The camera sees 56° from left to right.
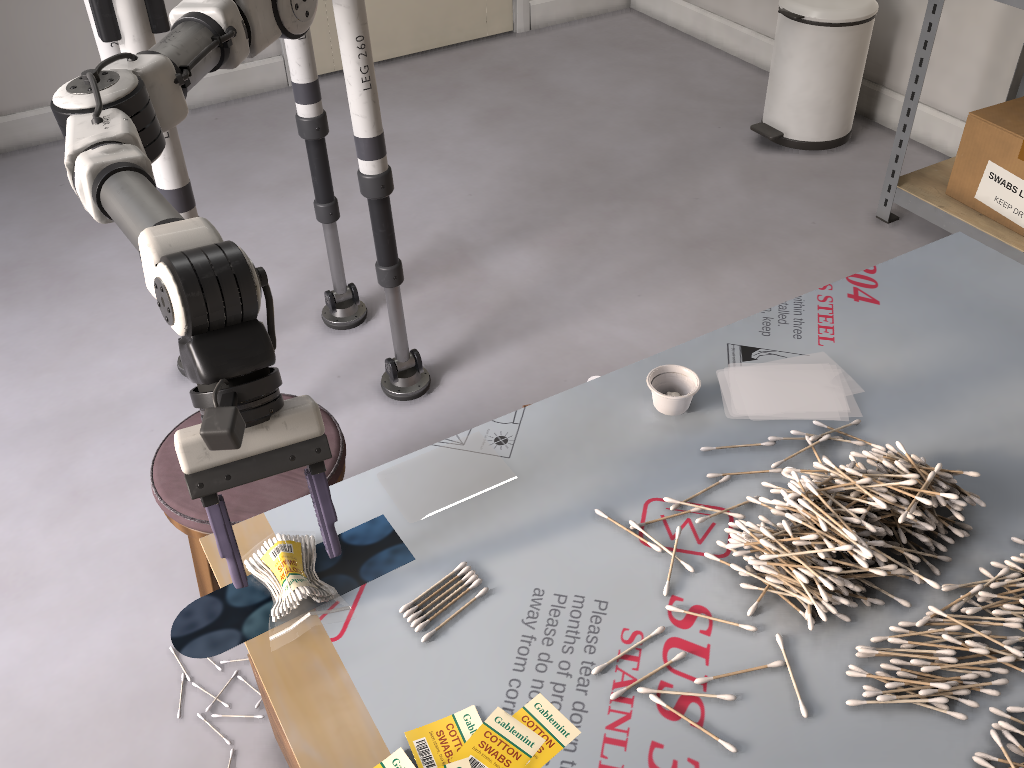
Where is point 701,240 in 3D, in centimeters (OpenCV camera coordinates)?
(45.1, -34.2, 229.0)

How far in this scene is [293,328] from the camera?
205.4cm

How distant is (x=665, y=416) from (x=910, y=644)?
1.059 ft

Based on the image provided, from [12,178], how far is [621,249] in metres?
1.678

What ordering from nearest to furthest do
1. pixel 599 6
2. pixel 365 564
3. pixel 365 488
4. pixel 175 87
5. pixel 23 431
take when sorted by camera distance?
pixel 365 564 < pixel 365 488 < pixel 175 87 < pixel 23 431 < pixel 599 6

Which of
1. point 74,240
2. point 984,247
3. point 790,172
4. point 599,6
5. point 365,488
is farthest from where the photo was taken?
point 599,6

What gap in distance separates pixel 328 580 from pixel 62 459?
3.744ft

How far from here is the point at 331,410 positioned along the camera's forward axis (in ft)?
6.049

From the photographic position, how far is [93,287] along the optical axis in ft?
7.204

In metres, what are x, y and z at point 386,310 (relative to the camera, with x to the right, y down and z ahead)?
(-0.274, -0.160, 2.097)

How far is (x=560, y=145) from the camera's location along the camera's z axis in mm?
2700

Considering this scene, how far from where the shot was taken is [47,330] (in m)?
2.070

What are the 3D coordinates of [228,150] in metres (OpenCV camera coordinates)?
(-0.804, -0.662, 2.726)

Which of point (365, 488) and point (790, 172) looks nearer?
point (365, 488)

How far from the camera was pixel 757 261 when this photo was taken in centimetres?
221.3

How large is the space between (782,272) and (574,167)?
27.36 inches

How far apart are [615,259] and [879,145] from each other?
95.4 cm

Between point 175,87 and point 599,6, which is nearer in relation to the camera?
point 175,87

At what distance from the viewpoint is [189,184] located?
4.719ft

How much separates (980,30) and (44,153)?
253.6 cm

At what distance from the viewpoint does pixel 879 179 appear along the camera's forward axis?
2.502 m

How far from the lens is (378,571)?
834 millimetres

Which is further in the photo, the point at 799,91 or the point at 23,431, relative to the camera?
the point at 799,91
